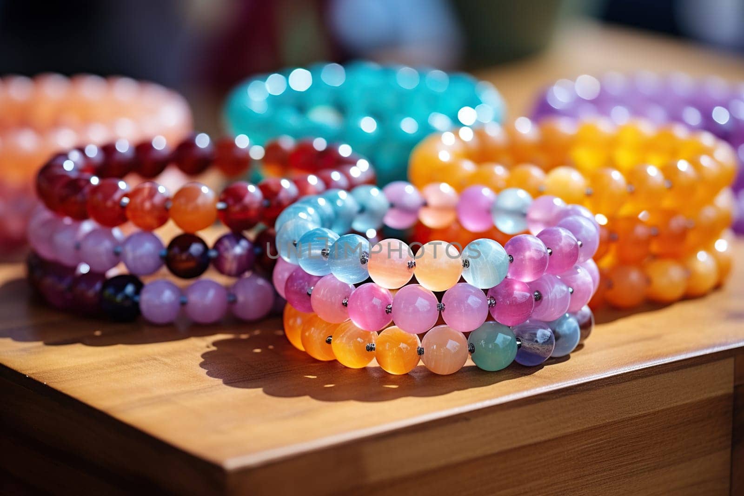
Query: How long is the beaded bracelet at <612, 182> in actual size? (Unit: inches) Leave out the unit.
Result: 2.9
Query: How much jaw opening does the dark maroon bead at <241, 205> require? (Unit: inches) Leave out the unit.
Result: 0.4
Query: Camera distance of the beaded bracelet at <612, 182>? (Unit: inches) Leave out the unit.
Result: 11.5
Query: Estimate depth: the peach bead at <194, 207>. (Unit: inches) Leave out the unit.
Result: 11.3
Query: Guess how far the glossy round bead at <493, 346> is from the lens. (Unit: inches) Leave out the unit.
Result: 10.1
